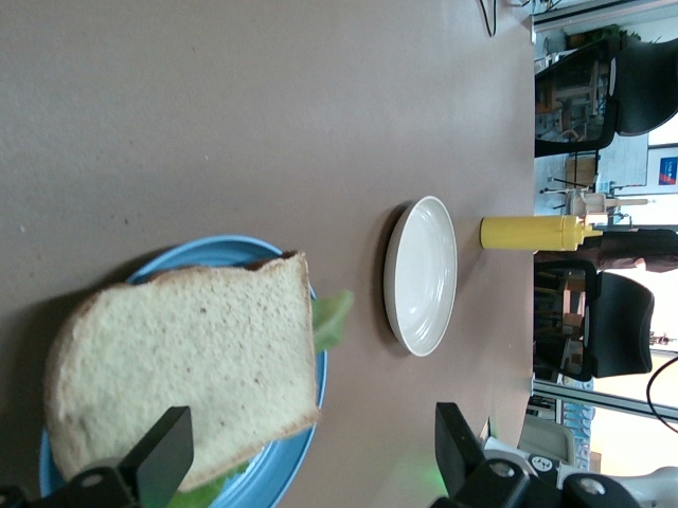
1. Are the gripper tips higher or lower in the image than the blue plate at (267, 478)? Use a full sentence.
The gripper tips are higher in the image.
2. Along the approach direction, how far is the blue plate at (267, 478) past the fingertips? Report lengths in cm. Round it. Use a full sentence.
The gripper's remaining advance to be level with the blue plate is 12cm.
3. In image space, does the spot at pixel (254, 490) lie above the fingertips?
No.
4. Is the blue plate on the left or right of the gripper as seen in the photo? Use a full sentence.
Measured against the claw, the blue plate lies left.
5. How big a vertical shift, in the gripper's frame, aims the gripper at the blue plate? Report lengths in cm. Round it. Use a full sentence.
The gripper-frame vertical offset from the gripper line to the blue plate comes out to 11cm down.
